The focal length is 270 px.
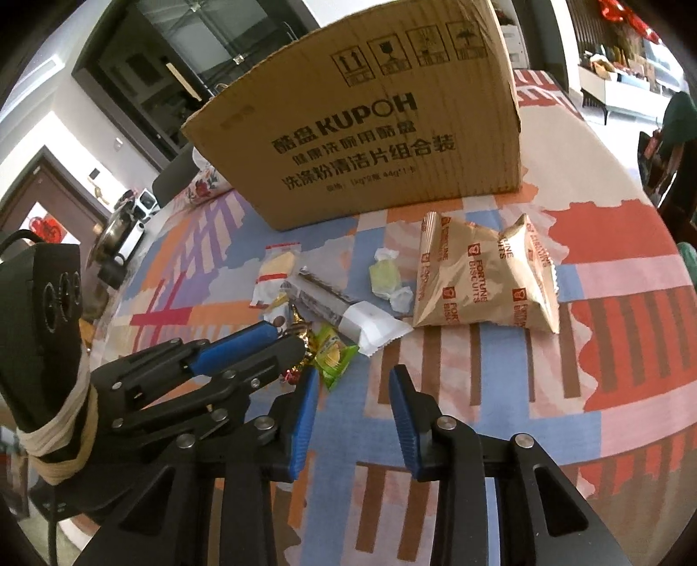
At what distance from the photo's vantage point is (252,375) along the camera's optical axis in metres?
0.122

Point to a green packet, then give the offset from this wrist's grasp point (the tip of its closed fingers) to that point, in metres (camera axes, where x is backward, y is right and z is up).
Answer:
(333, 355), offset (-0.017, -0.011, 0.006)

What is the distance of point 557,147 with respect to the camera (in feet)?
0.536

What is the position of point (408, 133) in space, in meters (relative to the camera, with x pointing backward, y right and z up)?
(-0.140, 0.035, 0.103)

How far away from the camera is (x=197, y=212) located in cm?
46.7

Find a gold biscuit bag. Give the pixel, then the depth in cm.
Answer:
[479, 283], 11.5 cm

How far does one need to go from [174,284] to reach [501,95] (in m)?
0.438

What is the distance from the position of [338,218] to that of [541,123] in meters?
0.248

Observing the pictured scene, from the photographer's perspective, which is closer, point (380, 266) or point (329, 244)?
point (380, 266)

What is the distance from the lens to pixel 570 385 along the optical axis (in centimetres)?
9.4

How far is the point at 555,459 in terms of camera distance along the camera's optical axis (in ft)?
0.265

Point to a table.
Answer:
[610, 348]

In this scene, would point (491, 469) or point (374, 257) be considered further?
point (374, 257)

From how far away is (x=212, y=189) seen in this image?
41.8cm

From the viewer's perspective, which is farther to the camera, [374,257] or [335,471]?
[374,257]

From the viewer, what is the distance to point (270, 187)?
204mm

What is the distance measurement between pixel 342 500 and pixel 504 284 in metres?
0.137

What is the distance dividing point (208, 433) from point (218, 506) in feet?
0.446

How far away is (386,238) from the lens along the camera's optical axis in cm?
19.4

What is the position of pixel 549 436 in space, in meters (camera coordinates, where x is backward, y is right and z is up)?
(-0.088, 0.092, -0.064)

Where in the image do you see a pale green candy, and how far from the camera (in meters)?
(386, 277), 0.166 meters

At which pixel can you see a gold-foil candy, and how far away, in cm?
[309, 342], 16.1 cm

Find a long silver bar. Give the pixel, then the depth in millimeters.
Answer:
[344,311], 157 millimeters
